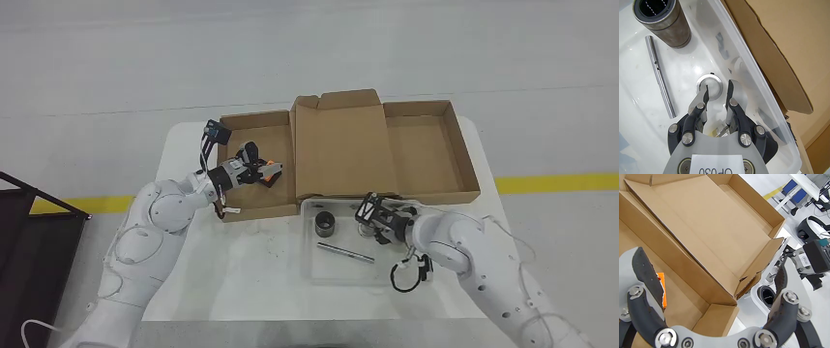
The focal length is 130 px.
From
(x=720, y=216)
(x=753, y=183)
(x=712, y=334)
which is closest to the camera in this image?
(x=712, y=334)

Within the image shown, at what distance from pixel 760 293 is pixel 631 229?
30.7 centimetres

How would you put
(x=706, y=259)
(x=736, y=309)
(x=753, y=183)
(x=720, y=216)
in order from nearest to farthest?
(x=736, y=309) < (x=706, y=259) < (x=720, y=216) < (x=753, y=183)

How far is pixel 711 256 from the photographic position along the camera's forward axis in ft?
0.91

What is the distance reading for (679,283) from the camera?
10.84 inches

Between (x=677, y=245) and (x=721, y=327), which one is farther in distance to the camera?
(x=677, y=245)

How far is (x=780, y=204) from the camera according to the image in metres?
2.28

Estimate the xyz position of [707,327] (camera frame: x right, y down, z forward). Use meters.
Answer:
(-0.029, 0.111, 0.227)

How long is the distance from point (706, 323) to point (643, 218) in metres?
0.22

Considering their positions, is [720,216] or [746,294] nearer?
[746,294]

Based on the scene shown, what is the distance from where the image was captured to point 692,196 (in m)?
0.34

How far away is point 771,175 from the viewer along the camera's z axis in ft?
12.43

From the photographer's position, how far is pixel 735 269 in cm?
30.2

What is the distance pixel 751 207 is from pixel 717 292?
49.3 centimetres

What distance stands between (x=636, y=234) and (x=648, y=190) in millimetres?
100

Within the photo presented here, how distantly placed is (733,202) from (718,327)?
356mm

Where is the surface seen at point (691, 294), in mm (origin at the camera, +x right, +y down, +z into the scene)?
(-67, 69, 278)

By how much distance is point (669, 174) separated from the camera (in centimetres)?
31.5

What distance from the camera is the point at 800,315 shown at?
81 millimetres

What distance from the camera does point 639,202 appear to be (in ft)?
0.80

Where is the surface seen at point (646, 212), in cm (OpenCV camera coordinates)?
(-15.0, -9.3, 23.7)

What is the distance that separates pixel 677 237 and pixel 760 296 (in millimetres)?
198

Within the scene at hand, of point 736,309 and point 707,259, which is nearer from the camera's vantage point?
point 736,309
